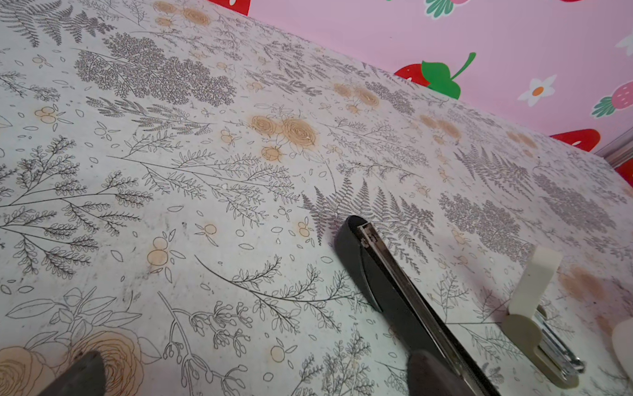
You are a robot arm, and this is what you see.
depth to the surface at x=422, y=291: 286 mm.
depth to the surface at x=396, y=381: 223 mm.
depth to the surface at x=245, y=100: 331 mm.
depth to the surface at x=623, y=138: 803 mm.
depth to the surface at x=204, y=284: 192 mm.
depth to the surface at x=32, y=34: 240 mm.
